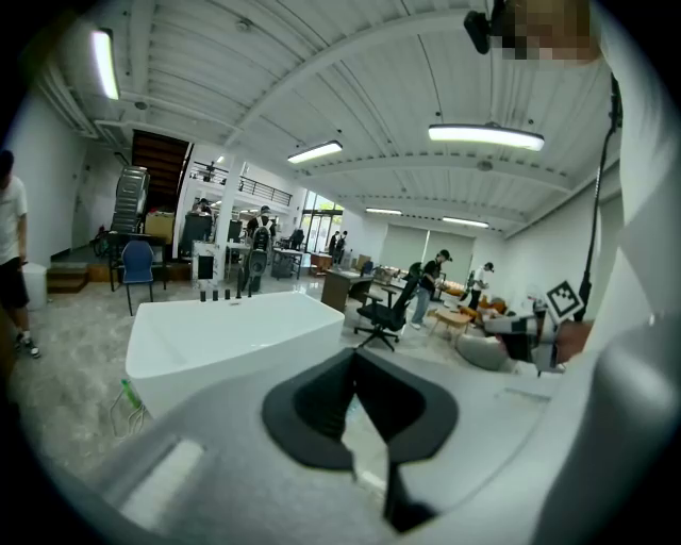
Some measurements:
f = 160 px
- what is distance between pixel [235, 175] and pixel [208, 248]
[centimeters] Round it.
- 171 cm
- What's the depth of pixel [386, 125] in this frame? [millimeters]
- 1692 mm
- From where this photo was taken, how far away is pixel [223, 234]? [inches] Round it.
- 111 in
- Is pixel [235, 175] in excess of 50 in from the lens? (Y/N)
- Y
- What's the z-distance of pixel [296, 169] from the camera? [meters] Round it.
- 3.75 m
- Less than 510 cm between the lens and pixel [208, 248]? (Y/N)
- Y
